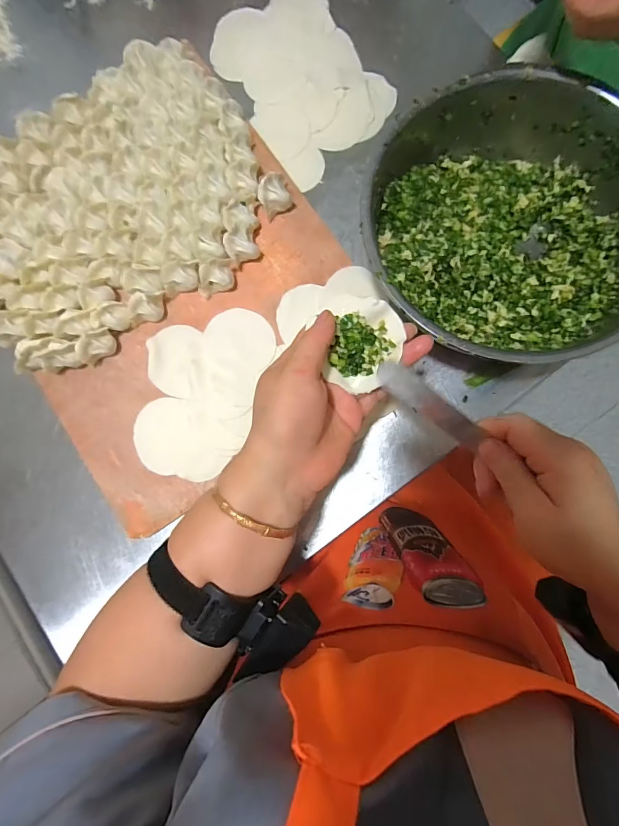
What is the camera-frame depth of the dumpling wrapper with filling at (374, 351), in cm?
29.9
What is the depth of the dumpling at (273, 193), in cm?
43.2
